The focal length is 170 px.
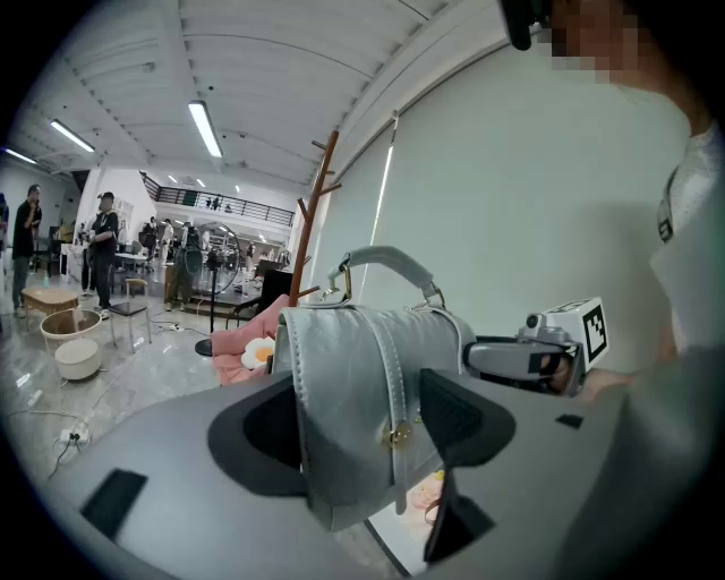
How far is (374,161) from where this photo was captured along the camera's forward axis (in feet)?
3.966

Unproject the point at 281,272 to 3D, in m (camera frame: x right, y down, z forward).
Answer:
(-0.827, -0.168, 1.581)

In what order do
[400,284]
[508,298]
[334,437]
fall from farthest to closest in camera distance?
[400,284] > [508,298] > [334,437]

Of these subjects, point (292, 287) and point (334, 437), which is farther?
point (292, 287)

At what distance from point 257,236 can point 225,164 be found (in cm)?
251.9

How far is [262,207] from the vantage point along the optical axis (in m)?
4.218

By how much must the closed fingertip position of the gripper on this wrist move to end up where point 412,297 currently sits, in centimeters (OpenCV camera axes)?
(20.1, -1.8, 62.8)

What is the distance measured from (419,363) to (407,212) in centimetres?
88.6

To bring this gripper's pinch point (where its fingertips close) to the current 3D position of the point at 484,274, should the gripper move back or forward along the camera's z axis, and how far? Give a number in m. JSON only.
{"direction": "forward", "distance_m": 0.386}

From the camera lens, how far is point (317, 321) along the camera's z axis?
3.43 inches

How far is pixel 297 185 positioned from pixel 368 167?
194.9 centimetres

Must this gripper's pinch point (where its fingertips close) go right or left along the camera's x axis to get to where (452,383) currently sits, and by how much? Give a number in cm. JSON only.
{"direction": "right", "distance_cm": 3.0}

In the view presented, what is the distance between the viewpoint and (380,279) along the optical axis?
0.952 m

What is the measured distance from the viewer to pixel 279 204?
170.95 inches

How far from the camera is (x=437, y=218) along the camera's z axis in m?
0.671

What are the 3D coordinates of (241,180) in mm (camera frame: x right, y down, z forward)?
(-2029, -1790, 2162)

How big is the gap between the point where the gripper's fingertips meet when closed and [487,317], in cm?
52.4

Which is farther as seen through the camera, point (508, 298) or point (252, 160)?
point (252, 160)

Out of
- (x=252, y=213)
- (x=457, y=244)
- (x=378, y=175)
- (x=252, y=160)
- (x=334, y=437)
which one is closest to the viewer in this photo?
(x=334, y=437)

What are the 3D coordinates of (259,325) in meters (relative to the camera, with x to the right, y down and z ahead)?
(-0.776, 0.267, 1.128)

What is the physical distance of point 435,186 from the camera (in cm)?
68.7

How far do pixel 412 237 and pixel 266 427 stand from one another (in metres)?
0.842

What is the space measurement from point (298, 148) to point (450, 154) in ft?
7.118

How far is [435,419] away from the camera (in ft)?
0.223

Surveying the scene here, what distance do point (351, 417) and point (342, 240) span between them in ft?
5.034

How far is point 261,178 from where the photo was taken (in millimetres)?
2290

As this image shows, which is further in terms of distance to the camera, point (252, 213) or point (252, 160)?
point (252, 213)
